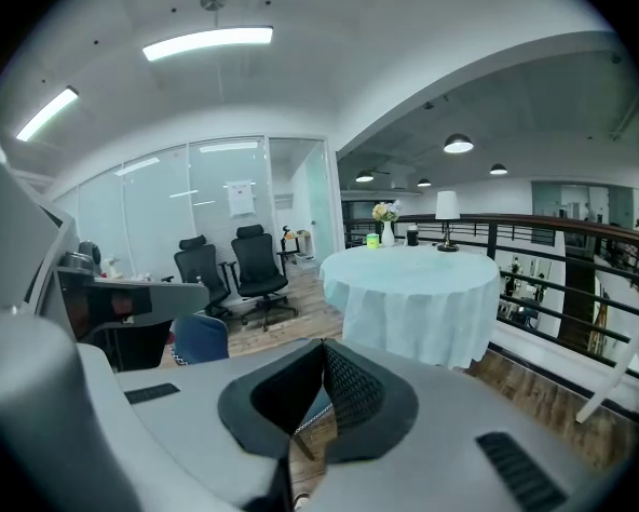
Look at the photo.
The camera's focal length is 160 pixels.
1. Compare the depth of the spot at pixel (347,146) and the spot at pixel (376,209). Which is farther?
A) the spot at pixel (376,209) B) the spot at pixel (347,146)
B) the spot at pixel (347,146)
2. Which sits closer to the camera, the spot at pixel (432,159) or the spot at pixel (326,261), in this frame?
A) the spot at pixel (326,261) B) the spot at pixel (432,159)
A) the spot at pixel (326,261)
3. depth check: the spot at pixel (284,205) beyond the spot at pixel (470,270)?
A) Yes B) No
A) Yes
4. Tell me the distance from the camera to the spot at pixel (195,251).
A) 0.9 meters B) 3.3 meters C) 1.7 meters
C) 1.7 meters
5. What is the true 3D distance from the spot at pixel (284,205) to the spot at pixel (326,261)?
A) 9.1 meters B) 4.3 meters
B) 4.3 meters
